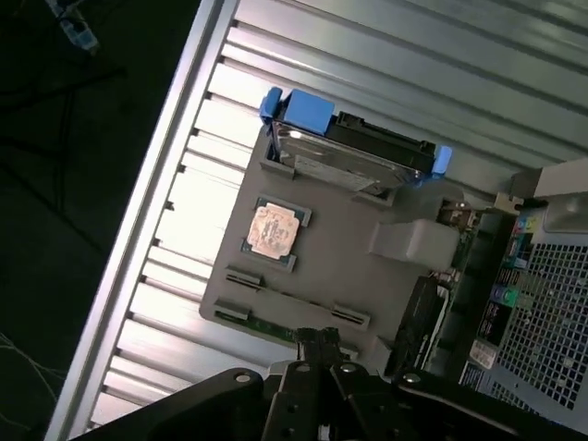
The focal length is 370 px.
1. Please identify which of the spot at (123, 333) and the spot at (296, 97) is nearest the camera.
The spot at (296, 97).
2. Which is at less depth: the spot at (356, 29) or the spot at (73, 183)?
The spot at (356, 29).
3. Please report the distance between the lens and the spot at (251, 124).
Roughly 14.6 in.
